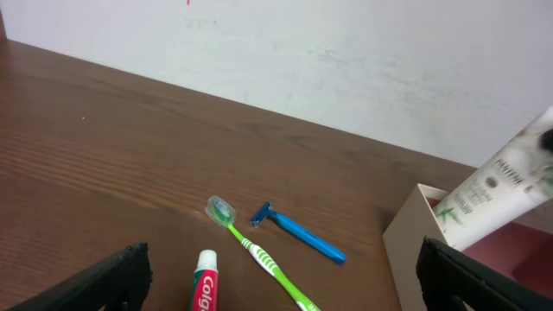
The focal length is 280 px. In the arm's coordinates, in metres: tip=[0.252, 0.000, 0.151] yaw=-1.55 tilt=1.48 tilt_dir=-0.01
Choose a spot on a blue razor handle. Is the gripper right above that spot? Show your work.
Blue razor handle: pixel (314, 241)
Where the gripper would land: below the picture
Error right in the picture ≈ 0.088 m
Error up in the picture ≈ 0.157 m
Picture right, in the arm's axes = (cos(yaw), sin(yaw)) = (cos(-1.55), sin(-1.55)) = (0.021, -1.000)
Picture up, in the arm's axes = (-sin(yaw), cos(yaw)) = (1.000, 0.021)
Move = error right × picture right + error up × picture up = 0.088 × (0.021, -1.000) + 0.157 × (1.000, 0.021) = (0.159, -0.085) m
New position = tip + move = (0.252, 0.000) + (0.159, -0.085) = (0.411, -0.085) m
Distance to move = √(0.159² + (-0.085)²) = 0.180 m
Lined up (within 0.02 m)? 0.180 ≥ 0.02, so no
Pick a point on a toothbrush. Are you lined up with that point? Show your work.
Toothbrush: pixel (219, 211)
Where the gripper would land: below the picture
Error right in the picture ≈ -0.022 m
Error up in the picture ≈ 0.173 m
Picture right, in the arm's axes = (cos(yaw), sin(yaw)) = (cos(-1.55), sin(-1.55)) = (0.021, -1.000)
Picture up, in the arm's axes = (-sin(yaw), cos(yaw)) = (1.000, 0.021)
Move = error right × picture right + error up × picture up = -0.022 × (0.021, -1.000) + 0.173 × (1.000, 0.021) = (0.173, 0.026) m
New position = tip + move = (0.252, 0.000) + (0.173, 0.026) = (0.425, 0.026) m
Distance to move = √(0.173² + 0.026²) = 0.175 m
Lined up (within 0.02 m)? 0.175 ≥ 0.02, so no
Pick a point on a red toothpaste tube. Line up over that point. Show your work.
Red toothpaste tube: pixel (206, 275)
Where the gripper would land: below the picture
Error right in the picture ≈ -0.020 m
Error up in the picture ≈ 0.086 m
Picture right, in the arm's axes = (cos(yaw), sin(yaw)) = (cos(-1.55), sin(-1.55)) = (0.021, -1.000)
Picture up, in the arm's axes = (-sin(yaw), cos(yaw)) = (1.000, 0.021)
Move = error right × picture right + error up × picture up = -0.020 × (0.021, -1.000) + 0.086 × (1.000, 0.021) = (0.086, 0.022) m
New position = tip + move = (0.252, 0.000) + (0.086, 0.022) = (0.338, 0.022) m
Distance to move = √(0.086² + 0.022²) = 0.089 m
Lined up already (within 0.02 m)? 0.089 ≥ 0.02, so no
